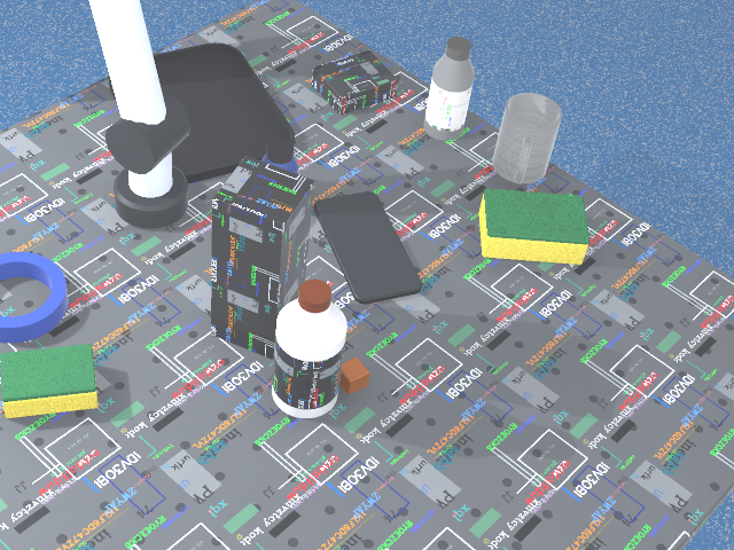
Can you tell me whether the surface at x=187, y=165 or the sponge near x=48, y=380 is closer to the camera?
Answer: the sponge near x=48, y=380
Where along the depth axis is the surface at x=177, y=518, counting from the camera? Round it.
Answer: 108 cm
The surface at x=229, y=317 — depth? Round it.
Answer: 119 cm
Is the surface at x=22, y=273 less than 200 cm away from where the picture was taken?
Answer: yes
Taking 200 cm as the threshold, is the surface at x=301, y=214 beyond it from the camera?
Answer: no
